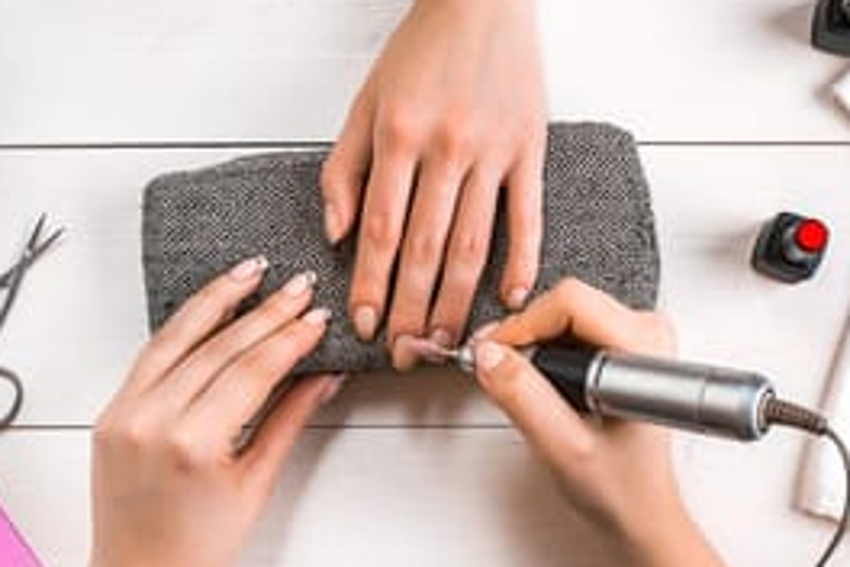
- What does the nail drill handpiece measure lengthwise in millimeters?
- 128 mm
- What does the gray knitted pillow measure lengthwise in millimeters?
- 228 mm
- Looking at the picture, what's the actual width of the nail drill handpiece in millimeters?
- 24 mm
